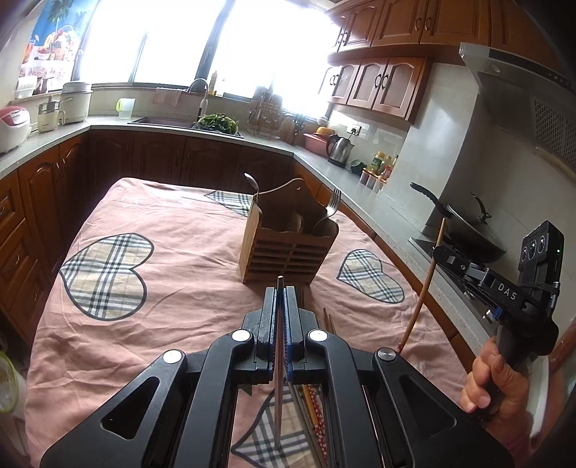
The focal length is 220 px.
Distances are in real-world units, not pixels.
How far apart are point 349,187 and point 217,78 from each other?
1.436 meters

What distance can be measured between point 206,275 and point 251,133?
1534 mm

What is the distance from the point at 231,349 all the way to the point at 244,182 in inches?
58.17

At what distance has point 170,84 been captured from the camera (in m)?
1.483

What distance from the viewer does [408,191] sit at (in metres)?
0.942

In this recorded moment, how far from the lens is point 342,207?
93.3 centimetres

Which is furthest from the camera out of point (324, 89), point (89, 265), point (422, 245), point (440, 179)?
point (324, 89)

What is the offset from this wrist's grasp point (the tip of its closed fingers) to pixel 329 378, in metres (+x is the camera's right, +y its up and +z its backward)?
(0.017, -0.010, 0.072)

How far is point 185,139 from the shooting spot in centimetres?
119.3

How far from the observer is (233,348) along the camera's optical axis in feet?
0.232

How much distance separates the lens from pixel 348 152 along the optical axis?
152.8 cm

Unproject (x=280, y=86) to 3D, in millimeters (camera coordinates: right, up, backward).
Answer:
(36, 1431, -1780)

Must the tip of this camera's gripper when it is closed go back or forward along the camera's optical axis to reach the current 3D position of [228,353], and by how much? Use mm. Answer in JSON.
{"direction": "back", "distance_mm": 63}

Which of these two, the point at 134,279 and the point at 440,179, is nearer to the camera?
the point at 134,279

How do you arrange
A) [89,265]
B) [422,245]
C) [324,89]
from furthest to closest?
1. [324,89]
2. [422,245]
3. [89,265]

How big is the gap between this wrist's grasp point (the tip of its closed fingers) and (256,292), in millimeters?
255

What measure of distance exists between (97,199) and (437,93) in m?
2.160

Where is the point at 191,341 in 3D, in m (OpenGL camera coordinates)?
(-0.113, -0.139, -0.256)

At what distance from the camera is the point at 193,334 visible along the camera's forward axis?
0.265 m

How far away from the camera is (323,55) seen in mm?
1423

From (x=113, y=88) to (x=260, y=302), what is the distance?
6.864 ft

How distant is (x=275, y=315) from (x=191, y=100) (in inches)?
74.93

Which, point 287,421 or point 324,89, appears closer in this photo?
point 287,421

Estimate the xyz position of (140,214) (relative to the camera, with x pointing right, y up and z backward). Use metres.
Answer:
(-0.315, 0.051, -0.443)

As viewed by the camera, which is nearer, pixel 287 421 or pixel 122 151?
pixel 287 421

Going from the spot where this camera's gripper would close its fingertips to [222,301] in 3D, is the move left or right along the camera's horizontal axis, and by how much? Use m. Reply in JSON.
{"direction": "left", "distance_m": 0.086}

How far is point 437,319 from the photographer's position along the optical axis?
17.90 inches
